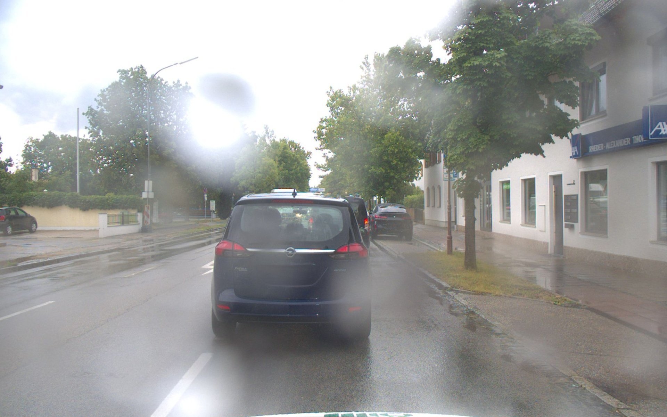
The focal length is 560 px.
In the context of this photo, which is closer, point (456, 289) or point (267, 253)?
point (267, 253)

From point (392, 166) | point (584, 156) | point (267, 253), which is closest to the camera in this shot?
point (267, 253)

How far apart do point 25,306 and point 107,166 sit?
35.5 m

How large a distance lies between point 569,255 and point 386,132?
75.6 feet

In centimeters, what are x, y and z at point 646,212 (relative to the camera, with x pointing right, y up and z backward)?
(665, -16, -1212)

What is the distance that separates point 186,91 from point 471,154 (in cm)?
3375

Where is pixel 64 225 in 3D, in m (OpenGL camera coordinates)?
(-16.31, -1.12, -33.34)

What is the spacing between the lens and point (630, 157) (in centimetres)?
1278

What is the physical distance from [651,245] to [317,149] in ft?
109

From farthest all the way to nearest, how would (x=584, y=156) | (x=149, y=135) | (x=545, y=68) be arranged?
(x=149, y=135) > (x=584, y=156) > (x=545, y=68)

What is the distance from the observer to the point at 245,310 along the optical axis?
5.67 meters

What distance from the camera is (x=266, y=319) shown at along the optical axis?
5565mm

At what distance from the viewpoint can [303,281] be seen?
18.7 feet

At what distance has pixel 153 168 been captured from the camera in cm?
3982

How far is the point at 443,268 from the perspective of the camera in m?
12.9

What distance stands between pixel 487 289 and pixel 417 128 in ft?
97.6

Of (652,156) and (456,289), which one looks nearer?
(456,289)

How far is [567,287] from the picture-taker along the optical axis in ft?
34.3

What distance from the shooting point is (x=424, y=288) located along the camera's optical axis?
34.5 feet

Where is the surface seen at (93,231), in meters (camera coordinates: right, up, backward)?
(-14.15, -1.47, -32.40)

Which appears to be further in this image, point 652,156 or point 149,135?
point 149,135

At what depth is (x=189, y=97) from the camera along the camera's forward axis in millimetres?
41094

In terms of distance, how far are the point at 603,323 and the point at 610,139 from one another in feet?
24.5
